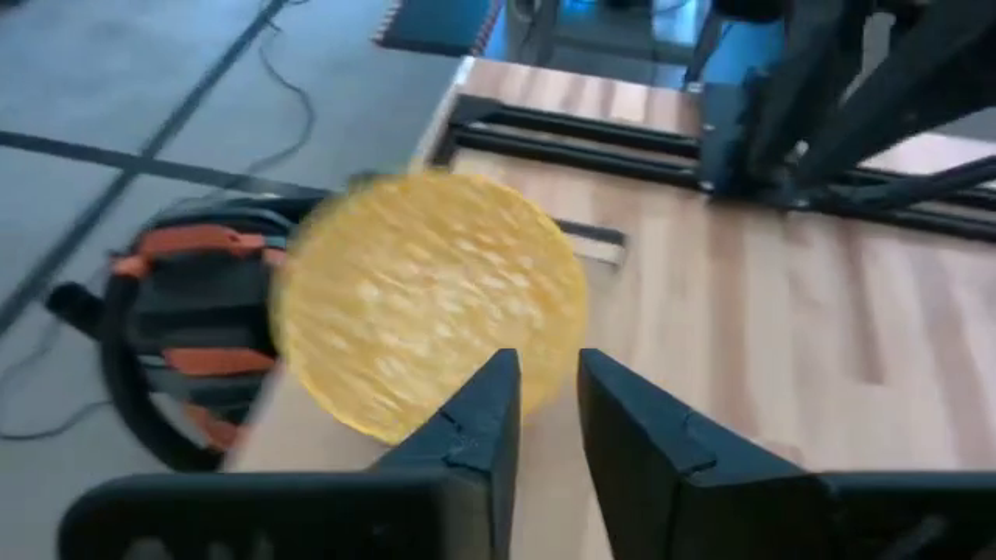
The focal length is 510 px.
right shift needed to reach the yellow-patterned bowl at <428, 304>? Answer in JSON.
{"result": false}
Forward distance along the gripper's pointing direction, fingertips to the yellow-patterned bowl at <428, 304> in centimeters? Answer in JSON.
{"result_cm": 10.2}
